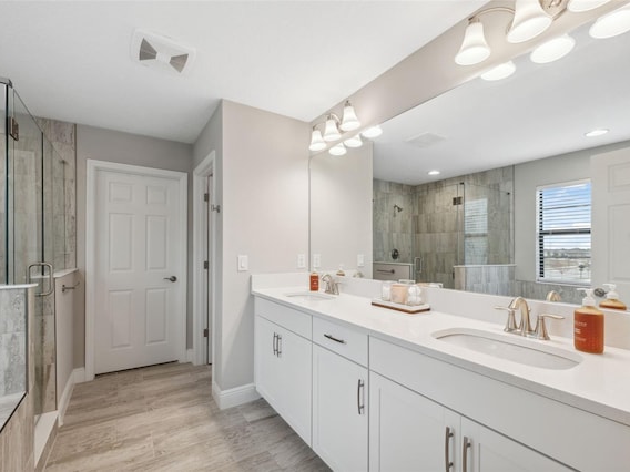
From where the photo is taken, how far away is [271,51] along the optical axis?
179 centimetres

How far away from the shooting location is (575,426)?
2.41ft

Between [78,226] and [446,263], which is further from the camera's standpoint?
[78,226]

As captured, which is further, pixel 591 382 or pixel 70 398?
pixel 70 398

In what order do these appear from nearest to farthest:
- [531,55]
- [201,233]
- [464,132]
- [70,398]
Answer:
[531,55]
[464,132]
[70,398]
[201,233]

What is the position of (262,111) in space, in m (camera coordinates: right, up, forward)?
(-0.44, 1.04, 2.53)

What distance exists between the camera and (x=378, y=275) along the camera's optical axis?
83.5 inches

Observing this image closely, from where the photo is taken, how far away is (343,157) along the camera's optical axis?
2.45 meters

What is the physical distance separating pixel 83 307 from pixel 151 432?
58.4 inches

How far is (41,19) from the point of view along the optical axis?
153 centimetres

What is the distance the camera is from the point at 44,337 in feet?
6.49

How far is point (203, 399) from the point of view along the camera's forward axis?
8.08 feet

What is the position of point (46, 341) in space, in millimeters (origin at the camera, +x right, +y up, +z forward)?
(-1780, -700, 1995)

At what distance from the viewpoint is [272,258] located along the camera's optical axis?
2544 mm

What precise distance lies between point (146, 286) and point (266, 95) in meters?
2.28

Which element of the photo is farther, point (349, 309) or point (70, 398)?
point (70, 398)

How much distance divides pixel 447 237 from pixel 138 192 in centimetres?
297

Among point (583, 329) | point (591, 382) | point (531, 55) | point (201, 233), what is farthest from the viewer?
point (201, 233)

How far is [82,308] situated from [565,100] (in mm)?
3747

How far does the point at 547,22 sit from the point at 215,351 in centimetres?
278

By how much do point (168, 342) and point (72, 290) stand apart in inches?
40.7

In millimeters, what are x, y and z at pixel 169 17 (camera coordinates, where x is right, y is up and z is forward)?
(-736, 1106, 1525)

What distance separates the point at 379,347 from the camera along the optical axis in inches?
50.3
